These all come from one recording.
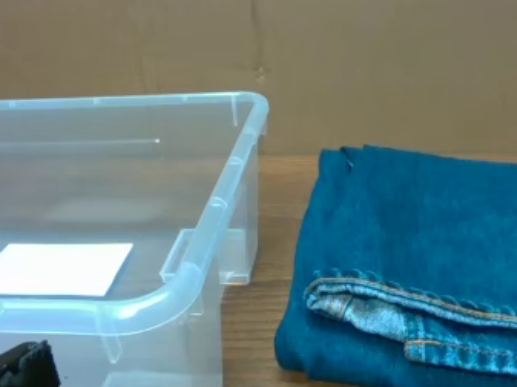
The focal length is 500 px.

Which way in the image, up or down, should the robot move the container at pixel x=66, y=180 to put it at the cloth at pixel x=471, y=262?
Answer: Down.
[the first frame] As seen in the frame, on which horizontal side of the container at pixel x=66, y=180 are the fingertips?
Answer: Right.
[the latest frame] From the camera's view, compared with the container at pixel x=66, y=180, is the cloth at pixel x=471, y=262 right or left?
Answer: Right.
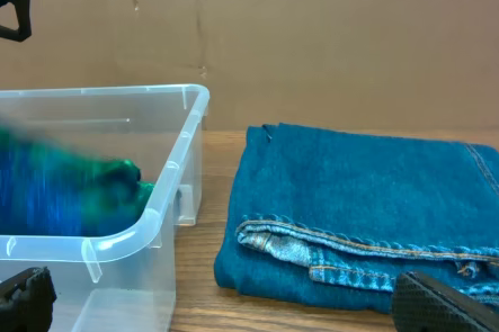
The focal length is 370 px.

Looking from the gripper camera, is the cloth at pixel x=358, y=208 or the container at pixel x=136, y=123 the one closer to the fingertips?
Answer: The cloth.
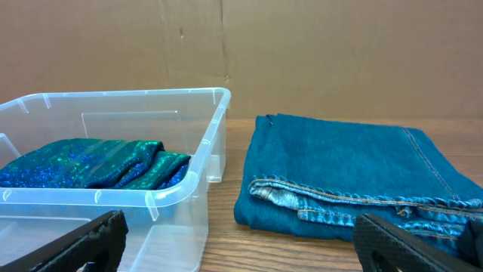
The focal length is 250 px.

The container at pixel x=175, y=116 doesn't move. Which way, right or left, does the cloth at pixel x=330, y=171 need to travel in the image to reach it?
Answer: Left.
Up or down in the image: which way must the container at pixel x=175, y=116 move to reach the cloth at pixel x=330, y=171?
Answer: Down.
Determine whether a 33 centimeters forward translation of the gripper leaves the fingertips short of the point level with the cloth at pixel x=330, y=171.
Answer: No.
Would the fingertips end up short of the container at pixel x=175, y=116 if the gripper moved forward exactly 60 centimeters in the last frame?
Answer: No.
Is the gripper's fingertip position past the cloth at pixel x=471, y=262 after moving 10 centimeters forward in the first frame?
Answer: No.
